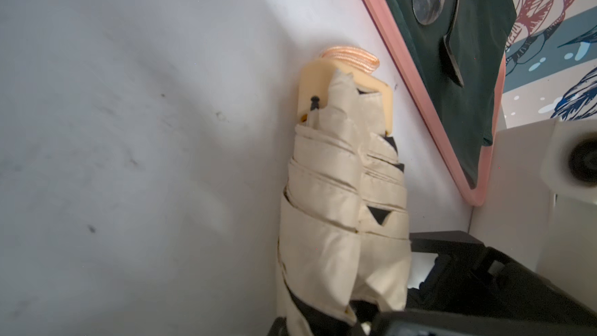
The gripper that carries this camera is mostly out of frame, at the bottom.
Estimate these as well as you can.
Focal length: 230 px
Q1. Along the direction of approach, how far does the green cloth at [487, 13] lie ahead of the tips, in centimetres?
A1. 30.6cm

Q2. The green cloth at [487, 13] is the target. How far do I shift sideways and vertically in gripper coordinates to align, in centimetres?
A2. 22.4cm to the right, 15.2cm up

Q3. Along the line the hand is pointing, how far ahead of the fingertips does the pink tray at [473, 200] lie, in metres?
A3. 0.179m

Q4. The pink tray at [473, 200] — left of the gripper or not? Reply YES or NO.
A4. NO

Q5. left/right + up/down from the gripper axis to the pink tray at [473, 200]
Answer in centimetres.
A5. 18.8cm to the right, 4.1cm down

